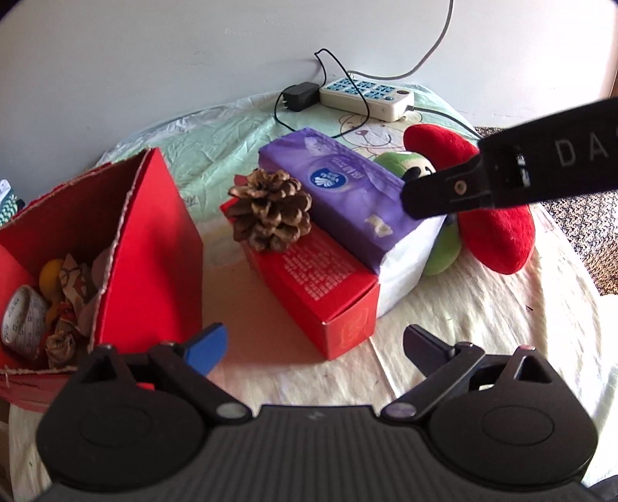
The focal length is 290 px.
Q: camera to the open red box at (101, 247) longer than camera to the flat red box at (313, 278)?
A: yes
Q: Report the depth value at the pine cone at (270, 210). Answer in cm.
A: roughly 15.5cm
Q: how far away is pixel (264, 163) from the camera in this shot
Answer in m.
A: roughly 0.226m
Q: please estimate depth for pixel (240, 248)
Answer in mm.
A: roughly 282mm
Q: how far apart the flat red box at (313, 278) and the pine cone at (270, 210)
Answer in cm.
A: roughly 4.5cm
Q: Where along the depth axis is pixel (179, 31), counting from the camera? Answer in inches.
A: roughly 14.3in
